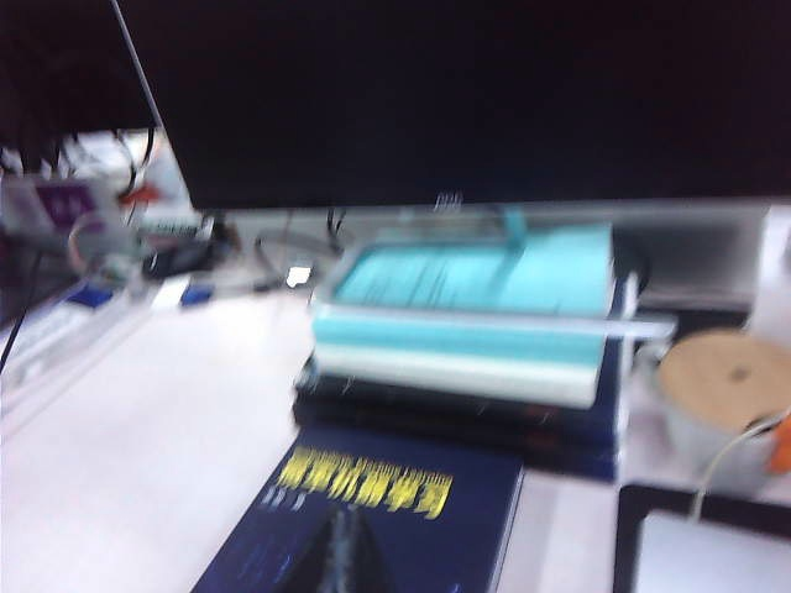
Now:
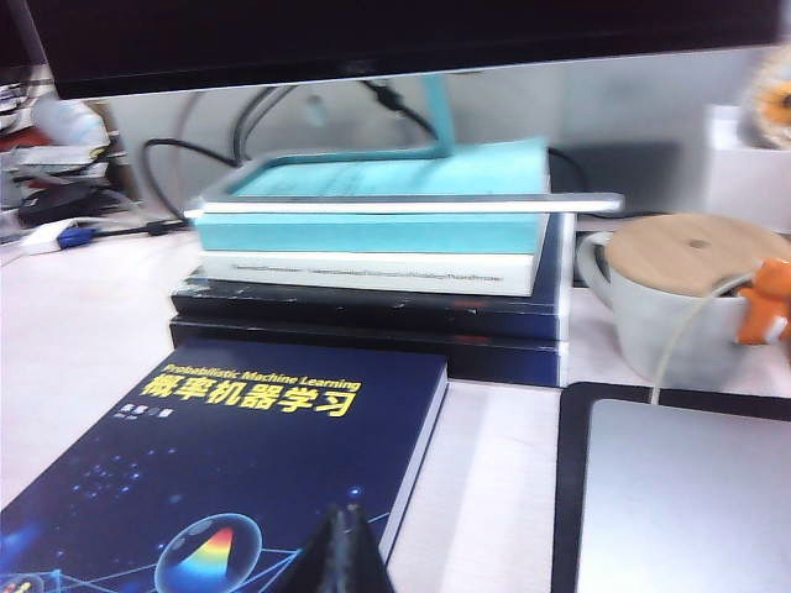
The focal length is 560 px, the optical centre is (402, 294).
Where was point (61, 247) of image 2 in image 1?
[184, 308]
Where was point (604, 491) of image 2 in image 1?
out of view
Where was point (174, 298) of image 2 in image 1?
[294, 389]
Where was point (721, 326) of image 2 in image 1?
[754, 456]
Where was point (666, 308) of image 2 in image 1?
[710, 437]
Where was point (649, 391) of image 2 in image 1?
[693, 499]
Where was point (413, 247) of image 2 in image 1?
[492, 358]
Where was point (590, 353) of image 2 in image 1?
[643, 449]
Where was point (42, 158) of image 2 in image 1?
[158, 218]
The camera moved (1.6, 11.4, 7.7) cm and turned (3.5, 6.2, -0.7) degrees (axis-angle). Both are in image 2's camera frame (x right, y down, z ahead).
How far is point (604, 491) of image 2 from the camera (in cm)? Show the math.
Same point in image 1: out of view, so can't triangulate
Depth by eye ≈ 25.9 cm
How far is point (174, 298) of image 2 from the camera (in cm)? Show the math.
Same point in image 1: (294, 389)
Lens distortion: small
Corrected for the turn = (294, 389) rotated by (-3.5, -6.2, 0.7) degrees = (226, 426)
Parallax in y = 426 − 298 = 128 px
Pixels from centre = 426 − 294 = 132 px
Depth = (focal length × move down − pixels from centre × move ahead) / parallax = (560 × 11.4 − 132 × 7.7) / 128 = (6384 − 1016.4) / 128 = 5367.6 / 128 = 41.9 cm
